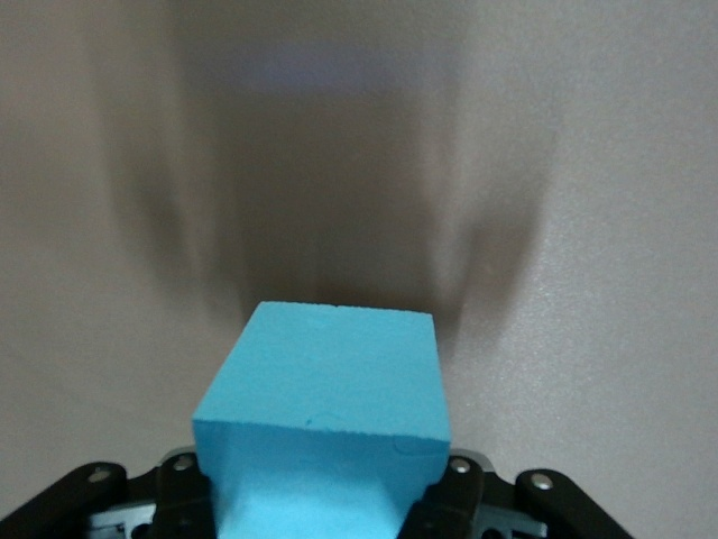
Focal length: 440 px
how far away is the spot at (162, 520) from the camera in this shot
Answer: 87 mm.
Is the gap between the camera and the spot at (479, 139) smaller than 60 mm?
Answer: No.
Distance of the light blue matte foam cube @ (327, 417) from the lens?
Answer: 99 mm.
I'd like to know the distance between the spot at (508, 335) and the light blue matte foam cube @ (327, 417).
Answer: 77 mm.
Distance of the spot at (627, 220) from the lens?
Answer: 127 mm.
Tell me the distance from the camera to the spot at (557, 312).
Answer: 142 mm.
From where this photo was taken, how far away is the spot at (249, 300)?
Answer: 162 mm.
How far does the camera sit from the spot at (508, 335)?
Answer: 148 mm.
